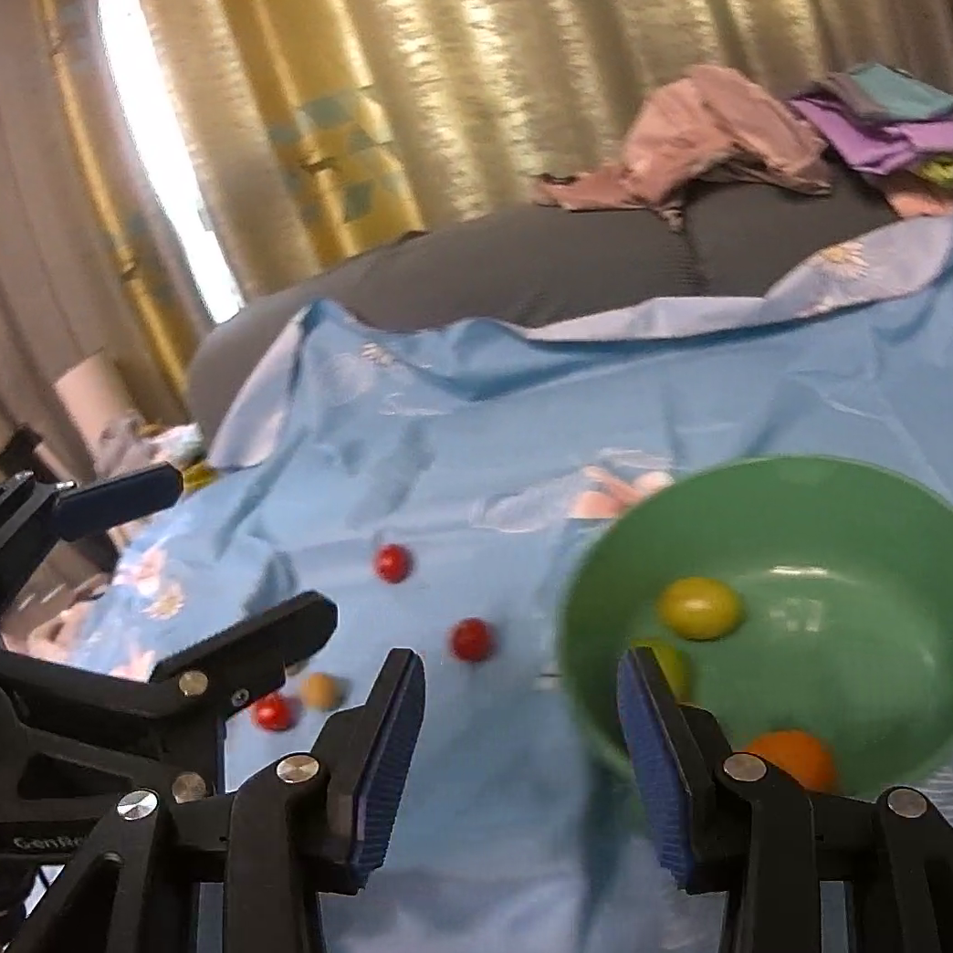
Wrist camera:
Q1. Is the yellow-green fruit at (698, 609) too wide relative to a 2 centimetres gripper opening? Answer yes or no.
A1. Yes.

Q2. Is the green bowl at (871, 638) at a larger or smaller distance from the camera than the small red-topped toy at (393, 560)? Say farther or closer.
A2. Closer.

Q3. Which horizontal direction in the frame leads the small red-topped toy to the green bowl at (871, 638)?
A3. Right.

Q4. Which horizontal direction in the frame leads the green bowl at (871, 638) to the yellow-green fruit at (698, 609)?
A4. Left.

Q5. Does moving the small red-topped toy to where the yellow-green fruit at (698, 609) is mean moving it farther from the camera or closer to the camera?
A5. Closer.

